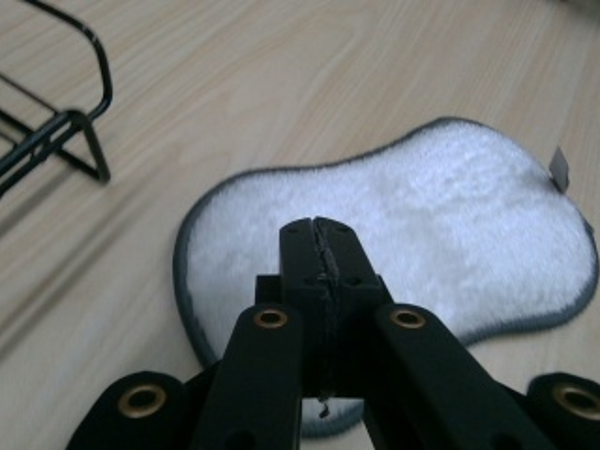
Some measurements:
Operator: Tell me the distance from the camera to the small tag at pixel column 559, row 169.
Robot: The estimated depth of the small tag at pixel column 559, row 169 from the camera is 20.5 cm.
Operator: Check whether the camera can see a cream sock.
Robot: no
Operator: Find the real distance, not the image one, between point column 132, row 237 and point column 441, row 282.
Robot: Measured in 3D, the distance from point column 132, row 237 to point column 441, row 282 is 12.3 cm.
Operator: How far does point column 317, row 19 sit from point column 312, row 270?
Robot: distance from point column 312, row 270 to point column 317, row 19 is roughly 20.2 cm
